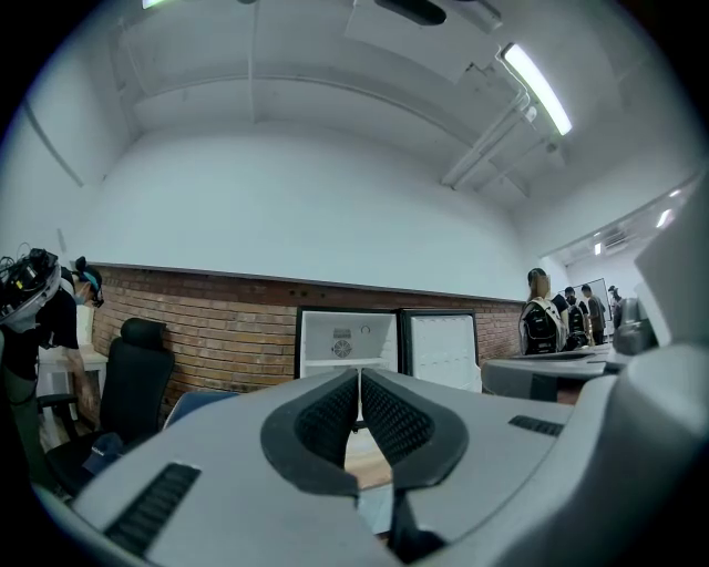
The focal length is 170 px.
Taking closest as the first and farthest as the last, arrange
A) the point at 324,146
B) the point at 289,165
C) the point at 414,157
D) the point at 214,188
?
the point at 214,188
the point at 289,165
the point at 324,146
the point at 414,157

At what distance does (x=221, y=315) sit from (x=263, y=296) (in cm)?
29.3

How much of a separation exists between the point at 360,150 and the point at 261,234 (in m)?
1.32

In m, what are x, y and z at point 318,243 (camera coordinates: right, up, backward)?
(-0.242, 0.268, -1.031)

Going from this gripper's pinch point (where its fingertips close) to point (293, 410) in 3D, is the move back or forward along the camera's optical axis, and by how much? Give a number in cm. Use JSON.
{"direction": "back", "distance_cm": 5.3}

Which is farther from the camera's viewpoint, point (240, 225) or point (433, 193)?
point (433, 193)

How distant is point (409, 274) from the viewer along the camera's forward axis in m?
1.19

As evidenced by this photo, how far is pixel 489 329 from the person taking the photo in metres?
1.54

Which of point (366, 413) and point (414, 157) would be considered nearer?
point (366, 413)

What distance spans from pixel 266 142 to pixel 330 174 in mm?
707

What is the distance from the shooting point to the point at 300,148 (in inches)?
47.51

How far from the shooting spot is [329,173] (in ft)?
4.00

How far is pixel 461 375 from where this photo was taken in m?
0.65

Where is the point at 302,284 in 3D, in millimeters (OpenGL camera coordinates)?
(-351, 7, -1066)

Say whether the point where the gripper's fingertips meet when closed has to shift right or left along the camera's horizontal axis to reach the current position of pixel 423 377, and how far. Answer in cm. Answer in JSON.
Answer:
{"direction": "right", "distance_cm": 26.9}

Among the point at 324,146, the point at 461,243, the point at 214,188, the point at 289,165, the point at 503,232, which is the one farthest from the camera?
the point at 503,232

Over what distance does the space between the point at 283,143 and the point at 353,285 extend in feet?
4.71

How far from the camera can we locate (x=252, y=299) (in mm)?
942

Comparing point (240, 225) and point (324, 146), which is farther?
point (324, 146)

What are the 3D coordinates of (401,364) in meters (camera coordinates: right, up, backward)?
(0.192, -0.341, -0.664)

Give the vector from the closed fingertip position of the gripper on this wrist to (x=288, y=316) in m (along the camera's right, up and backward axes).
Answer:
(-0.430, -0.140, -0.879)

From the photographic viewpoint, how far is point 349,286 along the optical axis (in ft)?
3.48

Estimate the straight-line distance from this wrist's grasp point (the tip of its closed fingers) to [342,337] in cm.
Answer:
75.6

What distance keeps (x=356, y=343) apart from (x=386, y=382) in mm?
792

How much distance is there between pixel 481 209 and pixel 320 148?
2.17 m

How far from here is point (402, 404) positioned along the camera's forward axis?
67mm

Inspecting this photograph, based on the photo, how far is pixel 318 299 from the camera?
1073mm
